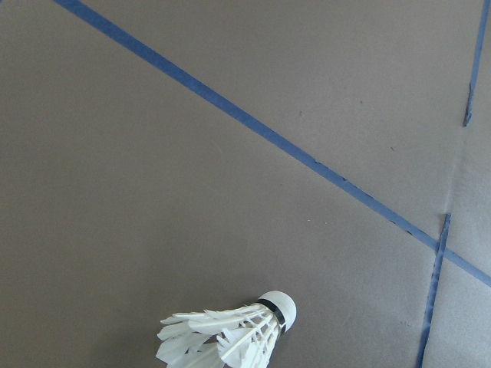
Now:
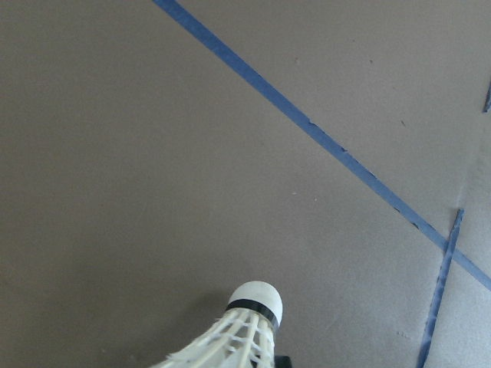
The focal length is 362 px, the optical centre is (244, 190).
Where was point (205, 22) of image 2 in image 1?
[254, 120]
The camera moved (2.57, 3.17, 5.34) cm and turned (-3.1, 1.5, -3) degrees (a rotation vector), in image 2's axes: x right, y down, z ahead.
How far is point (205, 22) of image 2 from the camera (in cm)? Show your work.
Match in image 1: (254, 120)
Lens distortion: small
With the camera's turn undone = (254, 120) rotated by (3.1, -1.5, 3) degrees = (249, 100)
Parallax in y = 100 - 22 = 78 px
Pixels from centre = 100 - 190 = -90 px
Depth = (focal length × move down - pixels from centre × move ahead) / parallax = (362 × 3.17 - (-90) × 5.34) / 78 = (1147.54 - (-480.6)) / 78 = 1628.14 / 78 = 20.9 cm
